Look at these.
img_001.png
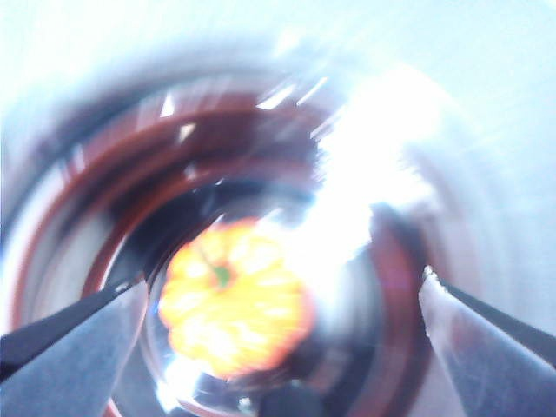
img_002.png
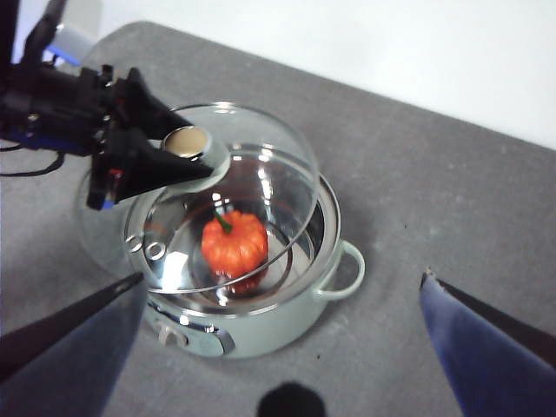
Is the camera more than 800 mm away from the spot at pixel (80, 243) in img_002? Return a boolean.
False
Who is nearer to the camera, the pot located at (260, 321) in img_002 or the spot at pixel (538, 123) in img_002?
The pot located at (260, 321) in img_002.
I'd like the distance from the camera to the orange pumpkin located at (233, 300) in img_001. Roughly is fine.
~188 mm.
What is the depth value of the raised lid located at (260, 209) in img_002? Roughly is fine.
~530 mm.
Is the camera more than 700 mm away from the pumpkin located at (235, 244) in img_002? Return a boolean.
False
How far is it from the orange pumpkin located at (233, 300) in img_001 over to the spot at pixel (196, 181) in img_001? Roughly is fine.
~105 mm.
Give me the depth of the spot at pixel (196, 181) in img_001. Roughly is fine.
~265 mm.
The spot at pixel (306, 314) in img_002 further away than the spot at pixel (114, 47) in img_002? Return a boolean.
False
